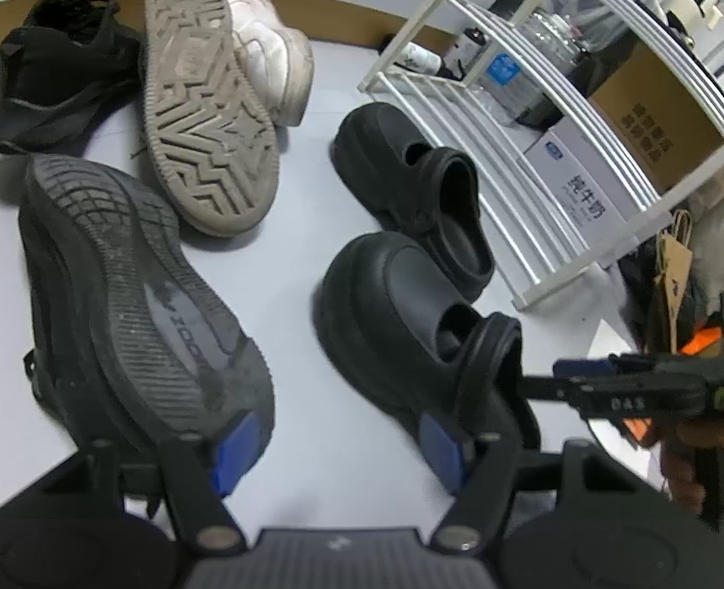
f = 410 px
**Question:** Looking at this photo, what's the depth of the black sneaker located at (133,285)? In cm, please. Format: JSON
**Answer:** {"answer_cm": 19.2}

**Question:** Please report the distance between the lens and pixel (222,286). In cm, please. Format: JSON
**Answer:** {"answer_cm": 32.4}

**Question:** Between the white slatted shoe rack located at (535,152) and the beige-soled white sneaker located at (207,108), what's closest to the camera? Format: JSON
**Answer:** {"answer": "beige-soled white sneaker"}

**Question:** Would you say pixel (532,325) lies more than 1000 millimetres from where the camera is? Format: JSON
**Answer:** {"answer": false}

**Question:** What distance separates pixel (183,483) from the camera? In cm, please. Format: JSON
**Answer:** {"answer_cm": 6.9}

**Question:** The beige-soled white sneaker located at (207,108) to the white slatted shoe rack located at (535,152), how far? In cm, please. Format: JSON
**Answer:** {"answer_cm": 64.7}

